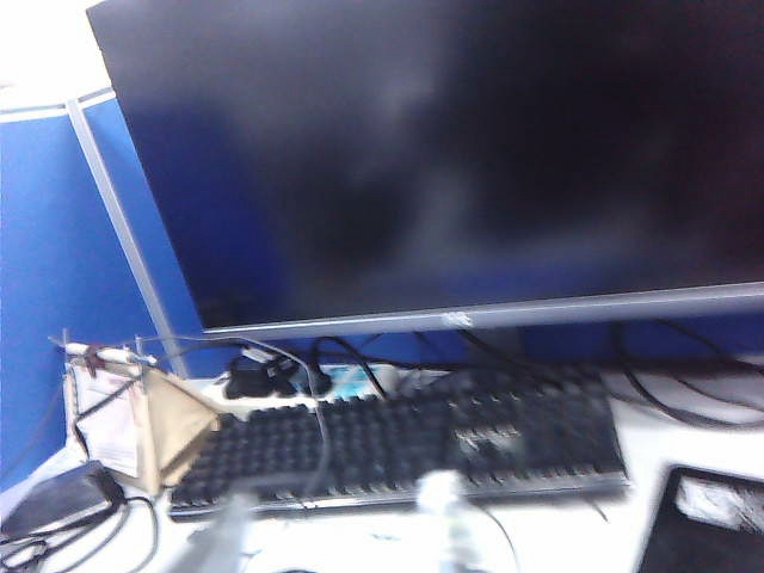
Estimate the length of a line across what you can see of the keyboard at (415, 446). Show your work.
True size ~ 41.3 cm
Endpoints: (195, 461), (615, 433)
Size in pixels = sqrt((615 - 195)**2 + (461 - 433)**2) = 421 px
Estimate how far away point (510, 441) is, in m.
0.479
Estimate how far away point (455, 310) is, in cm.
50.0
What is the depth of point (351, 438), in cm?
53.5
